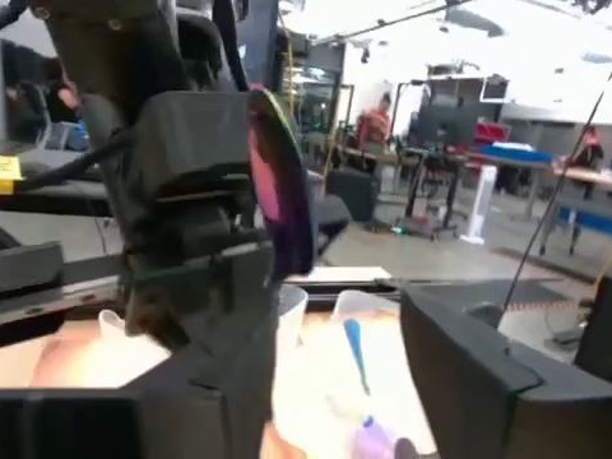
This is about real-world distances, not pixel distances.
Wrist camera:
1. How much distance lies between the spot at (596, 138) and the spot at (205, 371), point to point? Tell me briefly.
5.37 metres
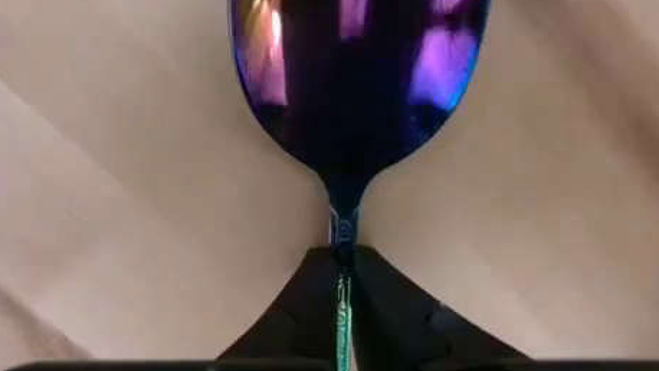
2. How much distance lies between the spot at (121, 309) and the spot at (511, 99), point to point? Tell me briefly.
0.10 metres
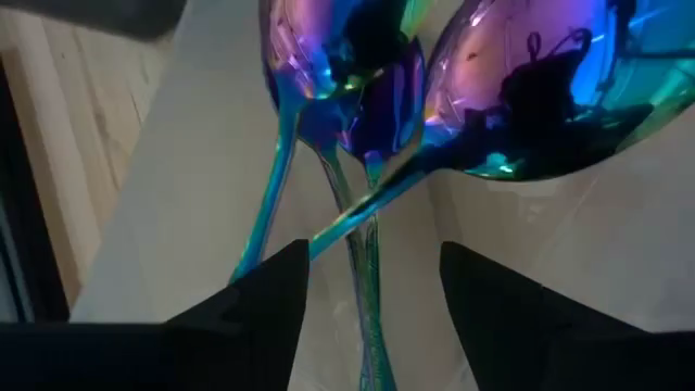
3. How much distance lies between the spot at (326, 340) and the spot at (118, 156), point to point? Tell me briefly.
0.16 metres
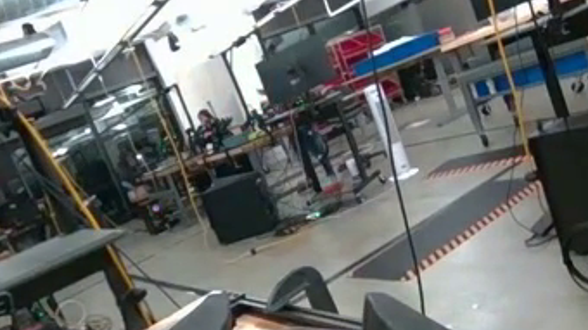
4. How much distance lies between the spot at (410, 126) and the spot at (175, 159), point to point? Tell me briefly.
2.44 metres
